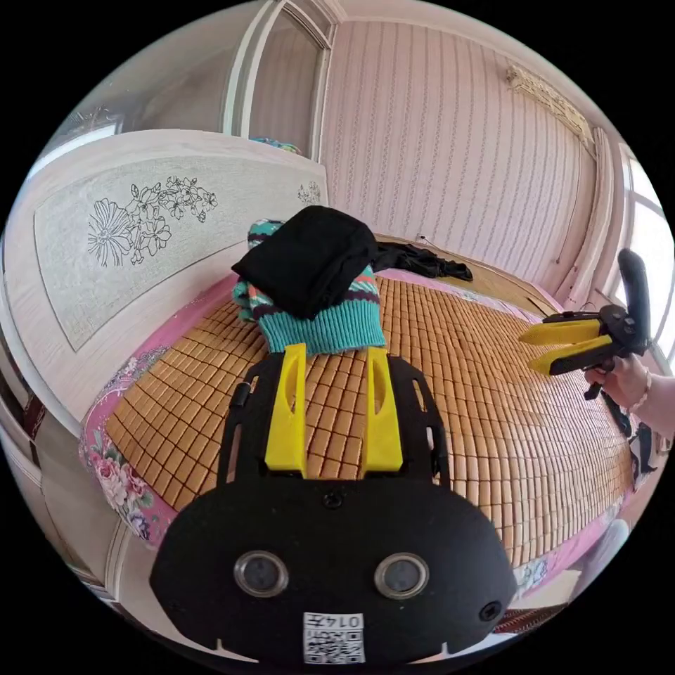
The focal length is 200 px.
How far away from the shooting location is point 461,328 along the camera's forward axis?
18.73 inches

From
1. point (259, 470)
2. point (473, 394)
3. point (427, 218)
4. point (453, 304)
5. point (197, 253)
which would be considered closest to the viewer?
point (259, 470)

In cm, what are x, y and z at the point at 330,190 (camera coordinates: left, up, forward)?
(6.4, 112.5, 119.1)

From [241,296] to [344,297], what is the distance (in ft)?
0.622

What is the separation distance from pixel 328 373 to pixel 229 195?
650mm

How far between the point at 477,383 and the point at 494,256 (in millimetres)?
1511

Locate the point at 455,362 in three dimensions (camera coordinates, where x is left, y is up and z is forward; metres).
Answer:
(-0.241, -0.038, 0.370)

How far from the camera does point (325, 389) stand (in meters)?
0.323

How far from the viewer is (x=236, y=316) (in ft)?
1.494

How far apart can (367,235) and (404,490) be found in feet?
1.280

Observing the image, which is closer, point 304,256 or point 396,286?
point 304,256

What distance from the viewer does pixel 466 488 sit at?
0.615 feet

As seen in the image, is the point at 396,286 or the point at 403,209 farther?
the point at 403,209

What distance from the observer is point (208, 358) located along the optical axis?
349mm

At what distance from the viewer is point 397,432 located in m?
0.071

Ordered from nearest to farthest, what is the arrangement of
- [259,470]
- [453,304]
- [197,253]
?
[259,470] < [197,253] < [453,304]

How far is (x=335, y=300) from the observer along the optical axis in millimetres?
344

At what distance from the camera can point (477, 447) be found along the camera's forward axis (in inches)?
9.10

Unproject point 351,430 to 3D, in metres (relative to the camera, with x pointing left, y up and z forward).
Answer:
(-0.018, -0.127, 0.274)

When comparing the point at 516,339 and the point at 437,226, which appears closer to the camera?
the point at 516,339

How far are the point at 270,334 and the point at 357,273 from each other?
7.37 inches

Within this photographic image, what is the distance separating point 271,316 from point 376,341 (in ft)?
0.687

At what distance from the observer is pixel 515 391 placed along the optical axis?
0.318 m
